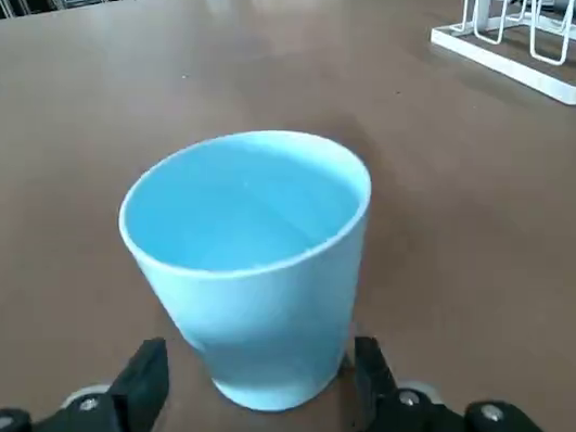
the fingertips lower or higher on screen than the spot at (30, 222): lower
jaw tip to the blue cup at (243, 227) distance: 4.8 centimeters
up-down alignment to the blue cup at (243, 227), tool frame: up: 4.2 centimeters
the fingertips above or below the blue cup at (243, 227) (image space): below
